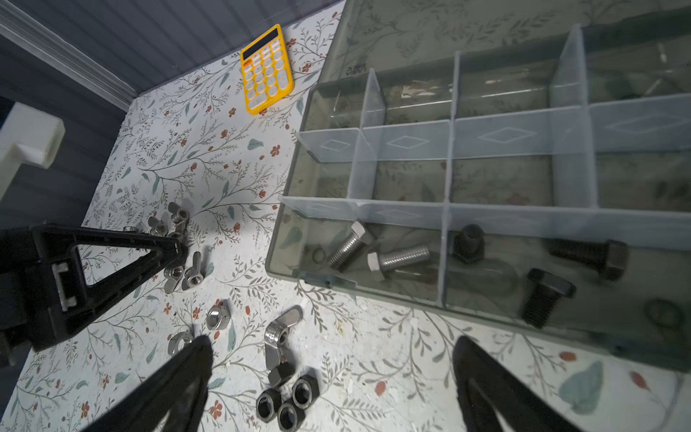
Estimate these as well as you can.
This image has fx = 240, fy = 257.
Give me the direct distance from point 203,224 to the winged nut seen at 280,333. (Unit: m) 0.205 m
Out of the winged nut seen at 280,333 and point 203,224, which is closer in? the winged nut seen at 280,333
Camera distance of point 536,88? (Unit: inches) 8.5 in
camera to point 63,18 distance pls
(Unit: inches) 19.5 in
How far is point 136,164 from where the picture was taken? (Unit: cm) 50.3 cm
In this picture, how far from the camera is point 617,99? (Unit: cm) 18.8 cm
